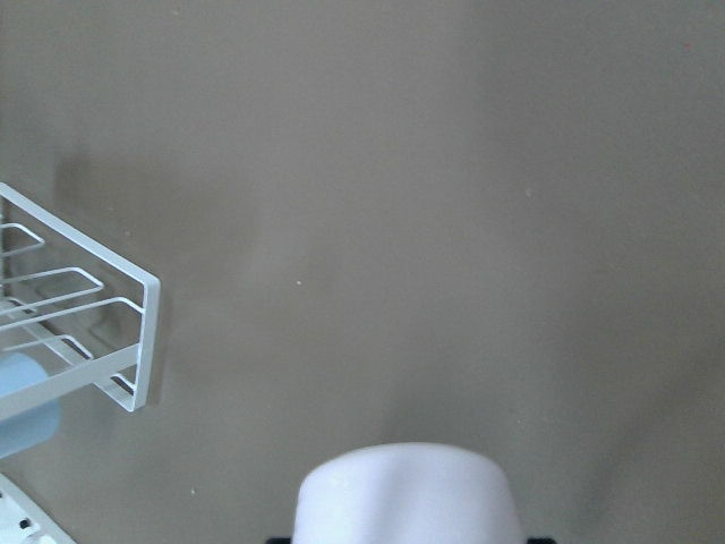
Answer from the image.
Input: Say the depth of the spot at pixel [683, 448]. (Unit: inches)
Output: 10.1
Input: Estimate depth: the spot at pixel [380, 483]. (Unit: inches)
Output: 4.9
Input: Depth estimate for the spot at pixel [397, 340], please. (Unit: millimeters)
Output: 325
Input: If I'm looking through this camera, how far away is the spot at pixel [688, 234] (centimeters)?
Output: 23.6
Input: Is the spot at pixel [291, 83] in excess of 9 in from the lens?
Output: yes
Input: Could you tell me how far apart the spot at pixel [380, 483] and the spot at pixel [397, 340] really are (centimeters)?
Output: 20.1
